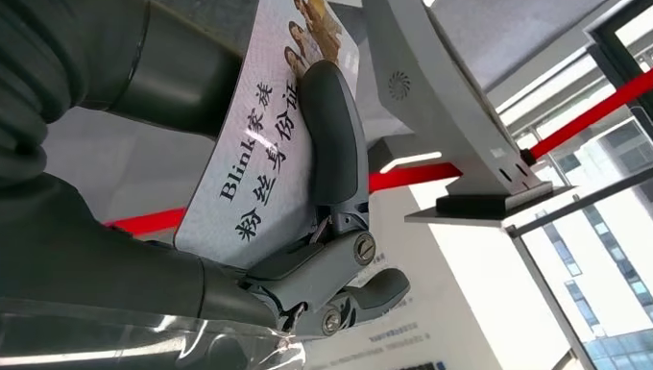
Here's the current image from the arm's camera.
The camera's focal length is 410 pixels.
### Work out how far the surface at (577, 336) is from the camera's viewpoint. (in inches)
138.5 in.

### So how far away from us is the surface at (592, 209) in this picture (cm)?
337.2 cm.

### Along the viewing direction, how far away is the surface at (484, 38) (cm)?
248.1 cm.

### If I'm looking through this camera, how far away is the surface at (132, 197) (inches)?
99.5 in.

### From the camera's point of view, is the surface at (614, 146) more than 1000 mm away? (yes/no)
Yes.

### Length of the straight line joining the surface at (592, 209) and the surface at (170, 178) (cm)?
327.4 cm.

